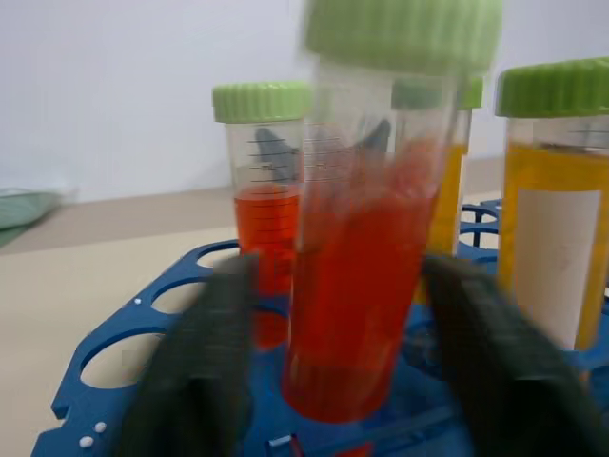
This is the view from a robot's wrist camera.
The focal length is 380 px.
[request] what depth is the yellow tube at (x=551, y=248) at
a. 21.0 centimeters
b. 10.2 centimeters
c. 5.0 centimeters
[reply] b
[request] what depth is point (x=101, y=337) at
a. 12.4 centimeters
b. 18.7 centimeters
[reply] a
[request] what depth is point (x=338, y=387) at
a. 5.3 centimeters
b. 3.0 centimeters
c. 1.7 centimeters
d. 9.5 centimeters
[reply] d
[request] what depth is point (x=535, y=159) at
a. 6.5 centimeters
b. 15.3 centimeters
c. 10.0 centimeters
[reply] c
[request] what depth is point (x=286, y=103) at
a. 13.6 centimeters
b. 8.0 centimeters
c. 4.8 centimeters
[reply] a
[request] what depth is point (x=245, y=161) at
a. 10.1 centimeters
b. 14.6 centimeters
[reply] b
